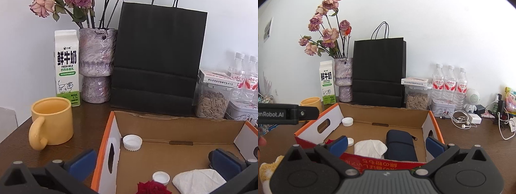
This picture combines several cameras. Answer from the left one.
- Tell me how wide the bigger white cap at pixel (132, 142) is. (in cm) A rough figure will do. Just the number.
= 4
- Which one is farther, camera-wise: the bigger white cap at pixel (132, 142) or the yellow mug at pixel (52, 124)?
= bigger white cap
